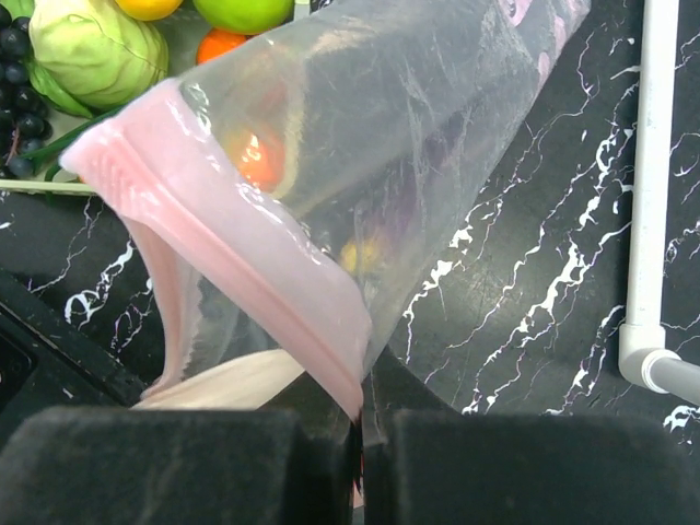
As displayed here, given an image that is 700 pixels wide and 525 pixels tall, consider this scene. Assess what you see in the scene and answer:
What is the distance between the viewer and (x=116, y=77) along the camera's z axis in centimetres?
35.2

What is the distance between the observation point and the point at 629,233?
0.405 meters

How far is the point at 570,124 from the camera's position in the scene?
0.412 m

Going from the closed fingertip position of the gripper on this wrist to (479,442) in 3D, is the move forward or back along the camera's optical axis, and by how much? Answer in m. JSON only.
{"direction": "back", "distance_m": 0.116}

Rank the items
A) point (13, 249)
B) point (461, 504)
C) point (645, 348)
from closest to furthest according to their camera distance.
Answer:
point (461, 504)
point (645, 348)
point (13, 249)

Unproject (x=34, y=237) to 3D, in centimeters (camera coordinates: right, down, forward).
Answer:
(-28.6, -2.2, 43.6)

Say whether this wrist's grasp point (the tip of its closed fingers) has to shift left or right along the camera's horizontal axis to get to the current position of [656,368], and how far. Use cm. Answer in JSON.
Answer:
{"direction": "right", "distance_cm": 22.8}

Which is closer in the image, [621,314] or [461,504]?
[461,504]

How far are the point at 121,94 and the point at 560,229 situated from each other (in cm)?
37.3

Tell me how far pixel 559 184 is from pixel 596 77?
4.01 inches

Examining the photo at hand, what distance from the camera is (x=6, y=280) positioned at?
0.437 m

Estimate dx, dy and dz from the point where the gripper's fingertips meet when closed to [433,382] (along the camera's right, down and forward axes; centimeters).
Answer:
(7.0, 8.4, 26.1)

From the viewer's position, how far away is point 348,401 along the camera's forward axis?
8.4 cm

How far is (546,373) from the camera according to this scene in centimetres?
40.5

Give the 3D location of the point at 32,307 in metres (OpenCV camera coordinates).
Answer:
(-0.288, 0.041, 0.435)

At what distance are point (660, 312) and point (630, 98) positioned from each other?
0.188 m

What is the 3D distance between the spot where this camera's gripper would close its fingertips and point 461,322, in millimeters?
280

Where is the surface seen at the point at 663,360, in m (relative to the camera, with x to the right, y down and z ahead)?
(0.236, 0.074, 0.346)

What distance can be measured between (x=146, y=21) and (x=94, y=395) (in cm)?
31.9

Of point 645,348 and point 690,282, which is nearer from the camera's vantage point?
point 645,348

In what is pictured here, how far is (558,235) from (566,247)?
0.041ft

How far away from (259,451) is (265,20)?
36.8cm

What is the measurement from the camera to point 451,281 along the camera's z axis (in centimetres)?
41.3

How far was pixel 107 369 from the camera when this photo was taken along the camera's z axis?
429 mm

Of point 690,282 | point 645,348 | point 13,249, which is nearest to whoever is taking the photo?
point 645,348

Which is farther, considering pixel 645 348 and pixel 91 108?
pixel 91 108

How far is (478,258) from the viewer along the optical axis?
1.352 ft
